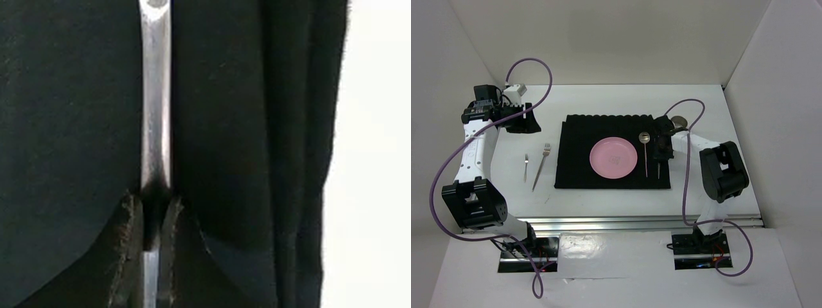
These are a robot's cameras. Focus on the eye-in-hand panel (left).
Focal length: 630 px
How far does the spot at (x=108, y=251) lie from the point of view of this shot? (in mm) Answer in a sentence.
The range from the camera to the spot at (x=108, y=251) is 106 mm.
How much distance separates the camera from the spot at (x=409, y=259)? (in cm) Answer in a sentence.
The camera is separated from the spot at (x=409, y=259) by 16.4 cm.
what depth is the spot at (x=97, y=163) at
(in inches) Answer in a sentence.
The distance between the lens and the spot at (x=97, y=163) is 5.6 in.
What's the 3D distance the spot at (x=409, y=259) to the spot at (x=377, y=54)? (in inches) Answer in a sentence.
The vector from the spot at (x=409, y=259) to the spot at (x=377, y=54) has a length of 2.3 in.
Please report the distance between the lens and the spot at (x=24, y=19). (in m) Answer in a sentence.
Measured from the camera, the spot at (x=24, y=19) is 0.126 m away.
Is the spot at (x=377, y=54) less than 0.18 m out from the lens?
Yes.
